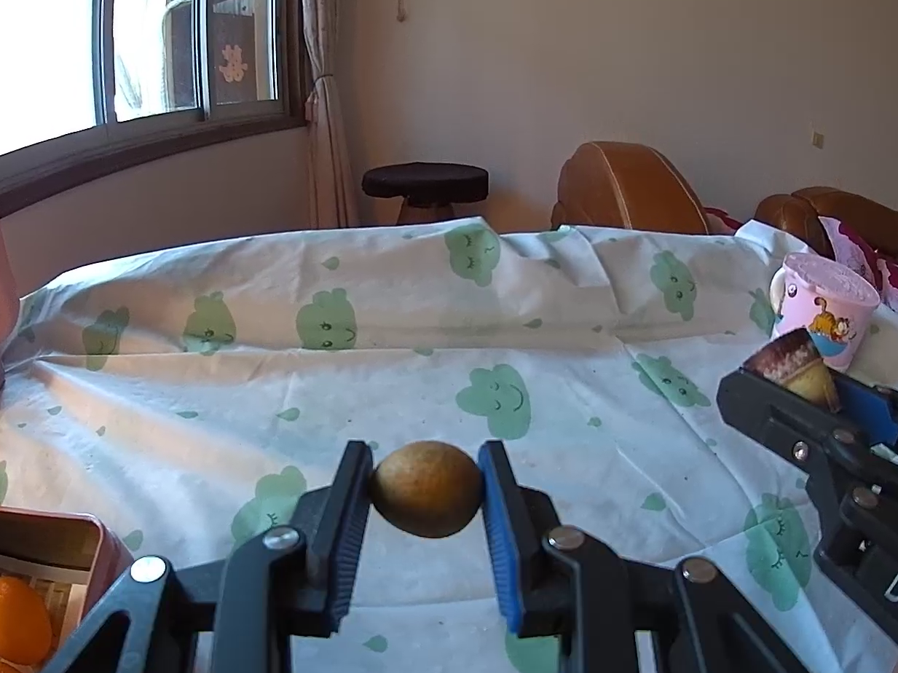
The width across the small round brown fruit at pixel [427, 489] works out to 0.026m.
